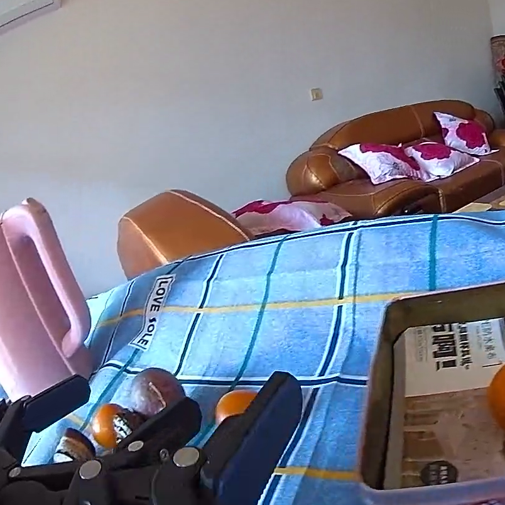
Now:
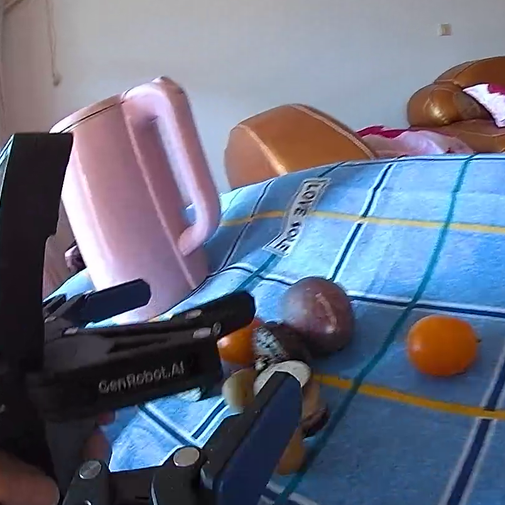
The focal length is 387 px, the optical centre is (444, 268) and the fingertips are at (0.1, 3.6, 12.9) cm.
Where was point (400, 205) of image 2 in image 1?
[228, 293]
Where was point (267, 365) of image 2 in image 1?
[121, 445]
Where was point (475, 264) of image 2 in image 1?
[286, 339]
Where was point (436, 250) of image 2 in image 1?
[255, 330]
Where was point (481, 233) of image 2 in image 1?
[291, 309]
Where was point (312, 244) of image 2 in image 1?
[164, 336]
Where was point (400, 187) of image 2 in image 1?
[228, 276]
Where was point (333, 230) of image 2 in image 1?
[178, 322]
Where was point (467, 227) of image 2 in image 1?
[280, 305]
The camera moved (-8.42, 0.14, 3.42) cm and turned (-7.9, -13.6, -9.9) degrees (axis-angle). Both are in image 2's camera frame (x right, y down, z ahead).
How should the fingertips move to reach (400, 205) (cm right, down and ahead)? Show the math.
Match in image 1: (228, 293)
Lens distortion: too large to triangulate
Depth ≈ 33.8 cm
Right of the camera = (x − centre x) × depth ÷ focal length = (400 − 444) × 33.8 ÷ 387 = -3.8 cm
Down from the camera = (y − centre y) × depth ÷ focal length = (205 − 268) × 33.8 ÷ 387 = -5.5 cm
Offset = (right, down, depth) − fingertips = (-3.8, -5.5, 33.8) − (0.1, 3.6, 12.9) = (-3.9, -9.1, 20.9) cm
Between the fingers? no
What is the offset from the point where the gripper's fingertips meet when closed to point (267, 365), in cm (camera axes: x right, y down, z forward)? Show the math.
Match in image 1: (121, 445)
Lens distortion: too large to triangulate
Depth ≈ 20.3 cm
Right of the camera ≈ -10.3 cm
Down from the camera ≈ 5.6 cm
Offset = (right, down, depth) − fingertips = (-10.3, 5.6, 20.3) − (0.1, 3.6, 12.9) = (-10.4, 2.0, 7.4) cm
Between the fingers? no
